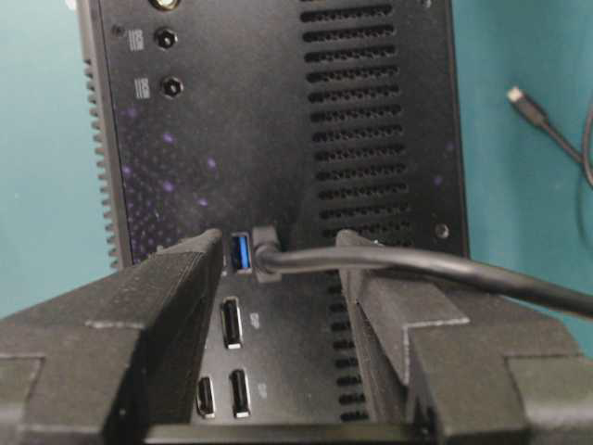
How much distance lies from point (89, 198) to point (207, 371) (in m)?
0.223

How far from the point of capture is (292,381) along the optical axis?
217 millimetres

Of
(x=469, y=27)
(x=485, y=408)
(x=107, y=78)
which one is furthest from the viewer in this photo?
(x=469, y=27)

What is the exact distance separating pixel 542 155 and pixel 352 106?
24.7cm

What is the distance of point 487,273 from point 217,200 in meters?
0.116

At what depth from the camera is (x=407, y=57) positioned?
0.682 feet

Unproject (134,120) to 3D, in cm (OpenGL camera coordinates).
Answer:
(-5.4, 3.8, -20.5)

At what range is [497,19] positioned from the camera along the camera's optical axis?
15.50 inches

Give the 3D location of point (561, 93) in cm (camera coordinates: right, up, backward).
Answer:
(18.0, 9.2, -40.2)

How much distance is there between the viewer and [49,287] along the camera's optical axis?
0.403 meters

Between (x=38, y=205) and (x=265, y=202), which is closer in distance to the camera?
(x=265, y=202)

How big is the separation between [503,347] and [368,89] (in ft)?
0.451

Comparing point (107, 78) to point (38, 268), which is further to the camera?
point (38, 268)

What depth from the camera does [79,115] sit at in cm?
39.0

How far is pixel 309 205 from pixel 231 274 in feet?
0.120

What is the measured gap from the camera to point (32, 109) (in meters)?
0.388

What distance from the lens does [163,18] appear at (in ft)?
0.661

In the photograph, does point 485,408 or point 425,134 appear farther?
point 425,134

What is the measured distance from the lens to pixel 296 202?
21.1 cm

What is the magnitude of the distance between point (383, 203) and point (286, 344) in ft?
0.199

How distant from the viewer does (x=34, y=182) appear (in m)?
0.394

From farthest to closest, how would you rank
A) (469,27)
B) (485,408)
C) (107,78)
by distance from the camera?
(469,27), (107,78), (485,408)

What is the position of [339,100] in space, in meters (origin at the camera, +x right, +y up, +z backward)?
(0.016, 0.046, -0.210)
